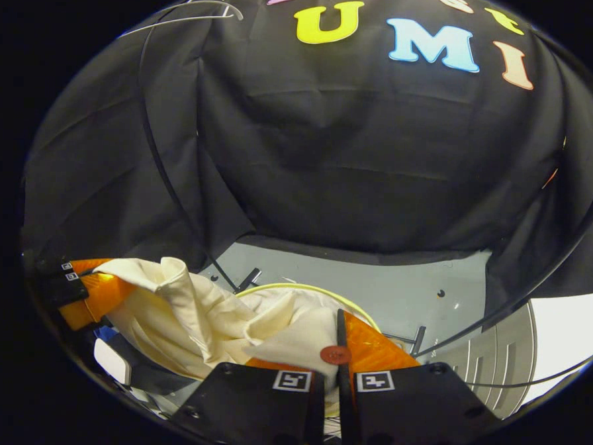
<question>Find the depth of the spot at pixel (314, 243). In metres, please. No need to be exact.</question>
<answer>1.09</answer>
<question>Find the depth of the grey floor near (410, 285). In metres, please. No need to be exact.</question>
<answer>0.87</answer>
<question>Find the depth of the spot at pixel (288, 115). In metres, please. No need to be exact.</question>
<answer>0.70</answer>
